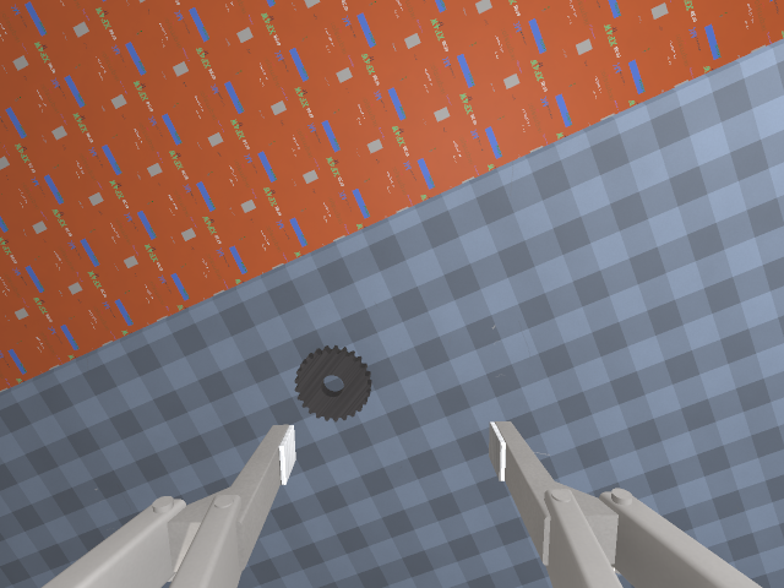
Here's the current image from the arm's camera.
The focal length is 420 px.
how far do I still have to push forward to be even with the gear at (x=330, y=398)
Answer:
70 mm
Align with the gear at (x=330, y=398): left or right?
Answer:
left
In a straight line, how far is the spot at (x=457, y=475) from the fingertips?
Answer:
105 mm
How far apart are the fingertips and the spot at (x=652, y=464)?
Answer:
167 mm
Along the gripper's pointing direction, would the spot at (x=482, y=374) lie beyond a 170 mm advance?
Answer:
no
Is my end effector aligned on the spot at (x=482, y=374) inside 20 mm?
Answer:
no
